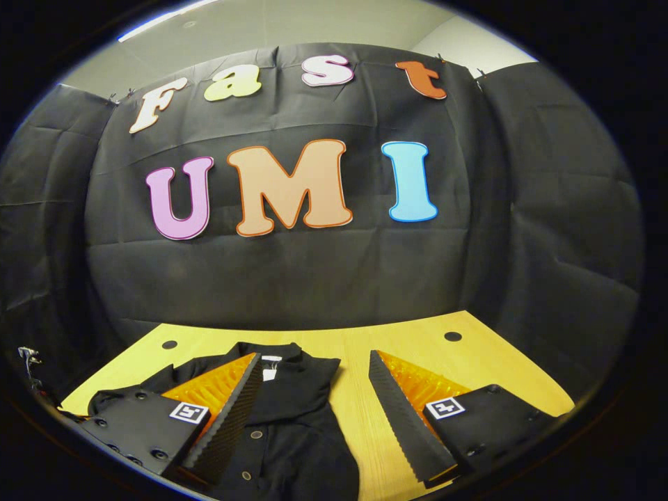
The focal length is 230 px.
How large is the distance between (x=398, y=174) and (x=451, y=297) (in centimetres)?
49.0

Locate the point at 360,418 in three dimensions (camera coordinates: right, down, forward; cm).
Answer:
(5.4, 30.7, 27.7)

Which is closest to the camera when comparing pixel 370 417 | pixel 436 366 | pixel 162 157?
pixel 370 417

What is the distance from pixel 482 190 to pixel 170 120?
3.973 ft

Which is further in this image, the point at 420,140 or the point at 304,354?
the point at 420,140

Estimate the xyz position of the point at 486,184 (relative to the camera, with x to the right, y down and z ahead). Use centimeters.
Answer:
(56.9, -28.8, 68.1)

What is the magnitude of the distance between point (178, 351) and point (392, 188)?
0.801 m

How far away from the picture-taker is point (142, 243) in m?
0.609

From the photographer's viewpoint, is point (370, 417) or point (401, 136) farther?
point (401, 136)

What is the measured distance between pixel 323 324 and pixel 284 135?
682 mm

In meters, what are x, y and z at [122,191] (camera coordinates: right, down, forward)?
(-0.805, -0.298, 0.574)

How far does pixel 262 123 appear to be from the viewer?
24.24 inches

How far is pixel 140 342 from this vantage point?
1.461 ft

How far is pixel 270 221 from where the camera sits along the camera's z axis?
2.102 feet

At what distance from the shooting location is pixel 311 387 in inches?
13.86

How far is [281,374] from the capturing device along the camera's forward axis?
0.398 metres

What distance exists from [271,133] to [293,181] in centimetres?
20.7

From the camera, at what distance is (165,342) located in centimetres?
47.6

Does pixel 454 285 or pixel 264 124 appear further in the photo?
pixel 454 285

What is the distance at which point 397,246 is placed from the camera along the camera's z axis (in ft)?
2.214

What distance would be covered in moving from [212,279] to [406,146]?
0.784 metres

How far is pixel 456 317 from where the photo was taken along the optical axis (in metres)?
0.660

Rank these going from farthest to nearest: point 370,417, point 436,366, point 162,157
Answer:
point 162,157 > point 436,366 > point 370,417
